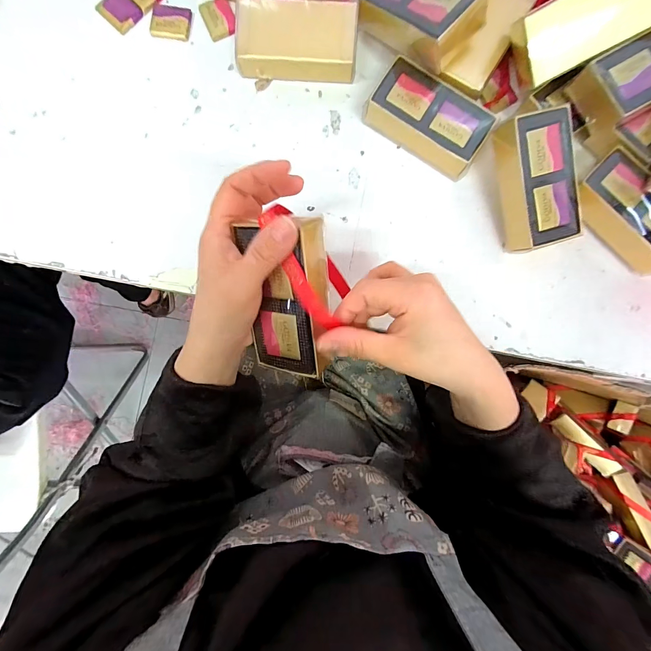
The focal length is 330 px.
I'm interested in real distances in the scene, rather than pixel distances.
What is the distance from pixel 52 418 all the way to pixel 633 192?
4.788 ft

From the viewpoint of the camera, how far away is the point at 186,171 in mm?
350

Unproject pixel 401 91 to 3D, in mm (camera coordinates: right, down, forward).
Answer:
(73, -225, 326)

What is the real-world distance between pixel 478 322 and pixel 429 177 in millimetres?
160

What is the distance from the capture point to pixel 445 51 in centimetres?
30.3

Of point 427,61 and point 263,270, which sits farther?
point 427,61

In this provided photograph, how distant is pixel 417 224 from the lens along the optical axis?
34.8 cm

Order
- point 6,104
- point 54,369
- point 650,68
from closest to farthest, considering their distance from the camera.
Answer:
point 650,68
point 6,104
point 54,369

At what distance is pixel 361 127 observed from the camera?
1.164ft

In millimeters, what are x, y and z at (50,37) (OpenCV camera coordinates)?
(-294, -307, 355)

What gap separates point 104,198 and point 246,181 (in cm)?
22.0

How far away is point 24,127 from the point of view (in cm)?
34.6

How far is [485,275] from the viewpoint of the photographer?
0.340 meters

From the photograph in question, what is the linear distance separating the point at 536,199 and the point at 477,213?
0.173ft

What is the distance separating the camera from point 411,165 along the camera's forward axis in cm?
35.2

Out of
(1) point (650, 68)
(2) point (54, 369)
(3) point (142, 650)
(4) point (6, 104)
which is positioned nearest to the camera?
(3) point (142, 650)

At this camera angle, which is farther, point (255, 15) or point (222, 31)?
point (222, 31)

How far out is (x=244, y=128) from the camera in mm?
353

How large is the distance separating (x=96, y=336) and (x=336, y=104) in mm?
1087

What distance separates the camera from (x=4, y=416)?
0.528 meters

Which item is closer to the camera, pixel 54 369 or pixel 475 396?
pixel 475 396

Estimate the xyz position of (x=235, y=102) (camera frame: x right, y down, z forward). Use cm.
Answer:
(-9.6, -23.7, 35.5)

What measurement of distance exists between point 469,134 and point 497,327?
0.620ft
